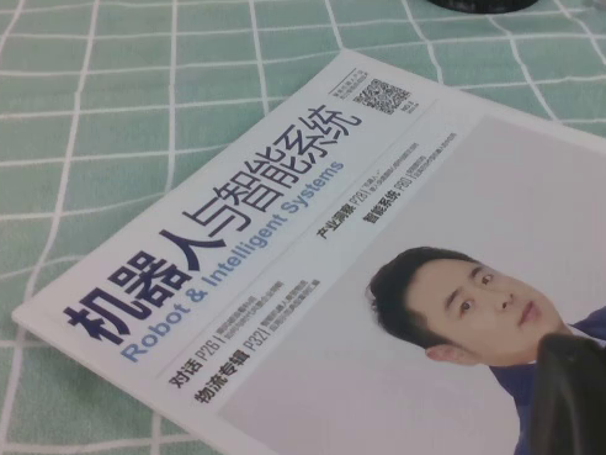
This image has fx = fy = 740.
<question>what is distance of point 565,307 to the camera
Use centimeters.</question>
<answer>26.3 centimetres</answer>
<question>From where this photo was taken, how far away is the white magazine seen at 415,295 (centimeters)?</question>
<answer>26.9 centimetres</answer>
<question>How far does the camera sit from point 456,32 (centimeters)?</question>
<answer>42.8 centimetres</answer>
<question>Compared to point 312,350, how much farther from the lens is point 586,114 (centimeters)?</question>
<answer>10.8 centimetres</answer>
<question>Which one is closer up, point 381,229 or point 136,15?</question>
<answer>point 381,229</answer>
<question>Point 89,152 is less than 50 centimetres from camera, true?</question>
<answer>yes</answer>
